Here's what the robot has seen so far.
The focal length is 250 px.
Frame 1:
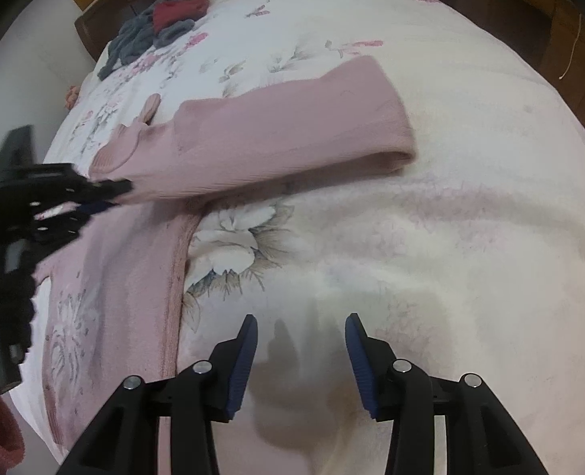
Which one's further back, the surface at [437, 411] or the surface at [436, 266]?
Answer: The surface at [436, 266].
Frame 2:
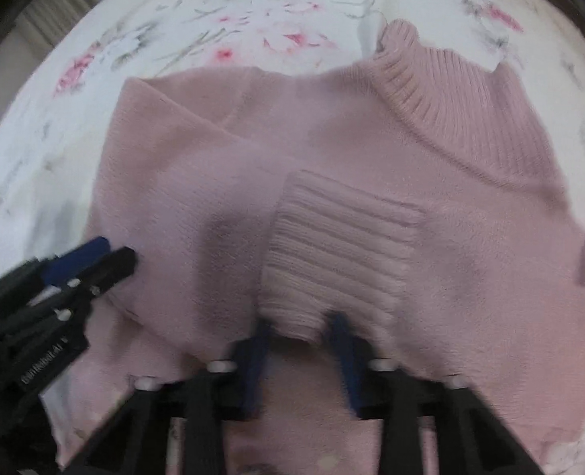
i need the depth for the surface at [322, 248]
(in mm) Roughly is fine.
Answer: 124 mm.
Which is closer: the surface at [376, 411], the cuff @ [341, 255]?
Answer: The surface at [376, 411].
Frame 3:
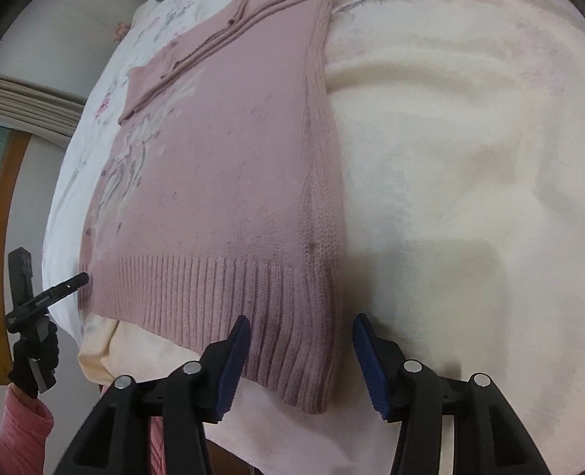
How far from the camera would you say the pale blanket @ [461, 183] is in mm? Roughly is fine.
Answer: 92 mm.
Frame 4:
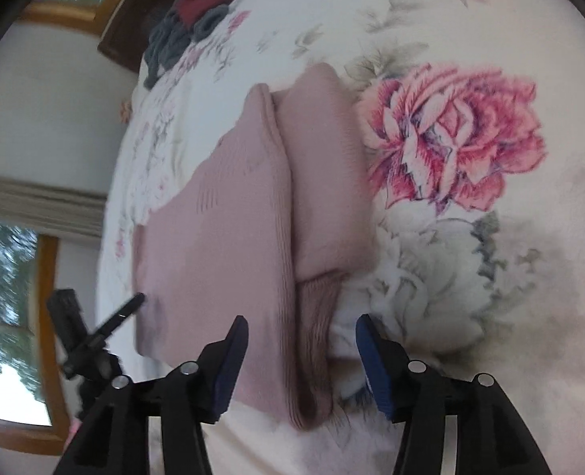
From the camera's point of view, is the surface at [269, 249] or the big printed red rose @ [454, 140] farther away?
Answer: The surface at [269, 249].
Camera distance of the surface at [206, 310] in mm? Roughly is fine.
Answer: 223 mm.
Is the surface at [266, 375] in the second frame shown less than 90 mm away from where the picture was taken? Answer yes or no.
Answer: No.
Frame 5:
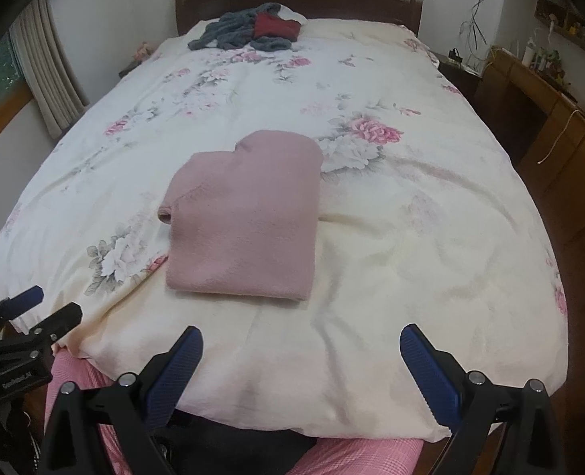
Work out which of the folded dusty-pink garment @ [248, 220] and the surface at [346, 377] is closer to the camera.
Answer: The surface at [346, 377].
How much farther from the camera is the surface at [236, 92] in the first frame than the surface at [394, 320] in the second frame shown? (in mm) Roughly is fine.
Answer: 164 mm.
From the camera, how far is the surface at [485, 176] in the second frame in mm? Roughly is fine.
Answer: 126 mm.
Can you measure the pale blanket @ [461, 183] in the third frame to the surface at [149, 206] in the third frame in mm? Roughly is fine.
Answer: 250 mm.
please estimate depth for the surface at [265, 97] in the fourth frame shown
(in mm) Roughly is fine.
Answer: 209 mm.
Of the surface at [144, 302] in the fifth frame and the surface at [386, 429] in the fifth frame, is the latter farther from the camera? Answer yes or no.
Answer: No.
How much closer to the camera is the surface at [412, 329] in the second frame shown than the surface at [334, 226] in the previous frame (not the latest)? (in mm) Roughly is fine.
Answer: 29 mm.
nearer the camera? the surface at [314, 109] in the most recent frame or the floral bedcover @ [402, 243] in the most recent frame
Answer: The floral bedcover @ [402, 243] in the most recent frame.
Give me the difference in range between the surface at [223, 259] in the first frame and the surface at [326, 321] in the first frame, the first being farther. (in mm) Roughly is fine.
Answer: 40 mm.
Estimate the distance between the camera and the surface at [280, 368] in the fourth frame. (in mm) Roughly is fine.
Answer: 139 mm.
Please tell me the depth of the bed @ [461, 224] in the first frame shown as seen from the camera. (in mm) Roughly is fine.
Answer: 139 mm.
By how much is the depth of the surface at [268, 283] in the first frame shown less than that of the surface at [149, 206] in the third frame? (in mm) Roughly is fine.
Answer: 43 mm.
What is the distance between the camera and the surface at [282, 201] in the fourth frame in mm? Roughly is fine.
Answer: 169 mm.
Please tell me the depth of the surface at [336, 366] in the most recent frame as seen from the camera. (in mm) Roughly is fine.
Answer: 263 mm.
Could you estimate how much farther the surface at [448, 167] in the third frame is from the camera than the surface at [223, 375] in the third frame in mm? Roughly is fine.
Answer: 23 mm.
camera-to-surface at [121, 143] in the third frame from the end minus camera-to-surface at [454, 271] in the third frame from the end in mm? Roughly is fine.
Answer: 235 mm.
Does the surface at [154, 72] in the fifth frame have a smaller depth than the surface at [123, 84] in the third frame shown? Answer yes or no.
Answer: No.
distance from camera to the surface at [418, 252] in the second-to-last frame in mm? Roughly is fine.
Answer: 115 mm.
